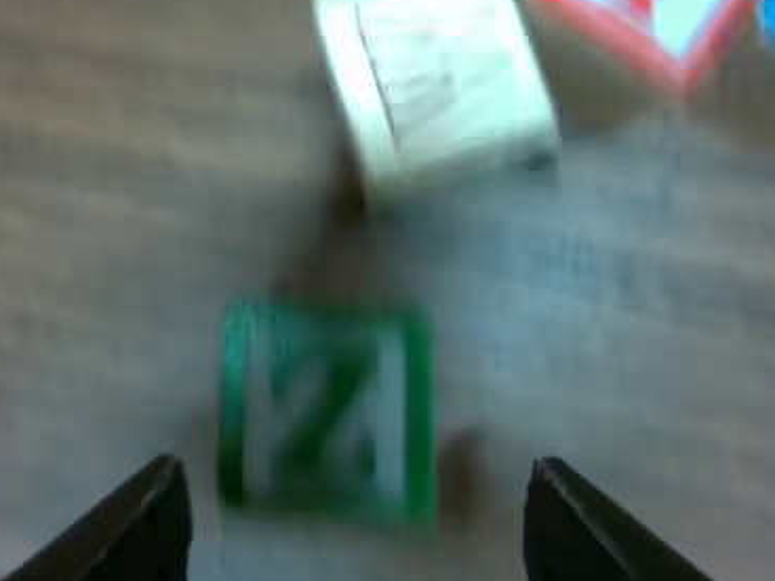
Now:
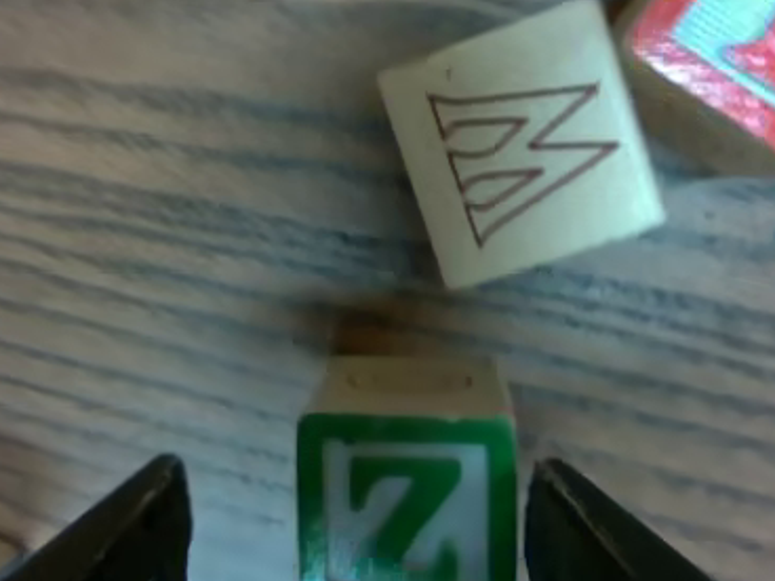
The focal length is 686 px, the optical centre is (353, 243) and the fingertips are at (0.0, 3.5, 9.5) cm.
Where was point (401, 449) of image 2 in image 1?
[319, 332]
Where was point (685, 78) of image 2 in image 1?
[567, 7]
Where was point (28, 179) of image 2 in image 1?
out of view
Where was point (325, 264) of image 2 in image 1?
[254, 214]
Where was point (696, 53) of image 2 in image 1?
out of view
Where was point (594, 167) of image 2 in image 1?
[496, 73]
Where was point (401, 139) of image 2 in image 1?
[329, 47]
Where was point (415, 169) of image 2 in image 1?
[342, 74]
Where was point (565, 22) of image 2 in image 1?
out of view
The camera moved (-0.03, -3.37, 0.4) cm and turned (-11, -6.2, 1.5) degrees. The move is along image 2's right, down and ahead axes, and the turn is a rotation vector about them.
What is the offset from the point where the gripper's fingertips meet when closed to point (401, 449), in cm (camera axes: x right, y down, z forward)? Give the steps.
In image 1: (319, 332)
Lens distortion: small
Corrected for the turn = (319, 332) rotated by (11, 6.2, -1.5) degrees = (394, 200)
Parallax in y = 200 - 449 = -249 px
Pixels from centre = 200 - 243 = -43 px
Depth = (focal length · move down - pixels from centre · move ahead) / parallax = (686 · (-3.37) - (-43) · 0.4) / (-249) = (-2311.82 - (-17.2)) / (-249) = -2294.62 / (-249) = 9.2 cm
Right of the camera = (x - centre x) · depth / focal length = (401 - 353) · 9.2 / 686 = 0.6 cm
Down from the camera = (y - centre y) · depth / focal length = (449 - 243) · 9.2 / 686 = 2.8 cm
From the fingertips = (right, down, depth) - fingertips = (0.6, 2.8, 9.2) - (0.0, 3.5, 9.5) = (0.6, -0.7, -0.3) cm
Would closing now pinch that exact spot? yes
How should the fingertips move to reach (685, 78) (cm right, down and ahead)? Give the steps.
In image 1: (567, 7)
Lens distortion: small
Corrected for the turn = (567, 7) rotated by (11, 6.2, -1.5) degrees = (668, -175)
Parallax in y = -175 - 78 = -253 px
Pixels from centre = -175 - 243 = -418 px
Depth = (focal length · move down - pixels from centre · move ahead) / parallax = (686 · (-3.37) - (-418) · 0.4) / (-253) = (-2311.82 - (-167.2)) / (-253) = -2144.62 / (-253) = 8.5 cm
Right of the camera = (x - centre x) · depth / focal length = (685 - 353) · 8.5 / 686 = 4.1 cm
Down from the camera = (y - centre y) · depth / focal length = (78 - 243) · 8.5 / 686 = -2.0 cm
From the fingertips = (right, down, depth) - fingertips = (4.1, -2.0, 8.5) - (0.0, 3.5, 9.5) = (4.1, -5.5, -1.0) cm
Would closing now pinch that exact spot? no
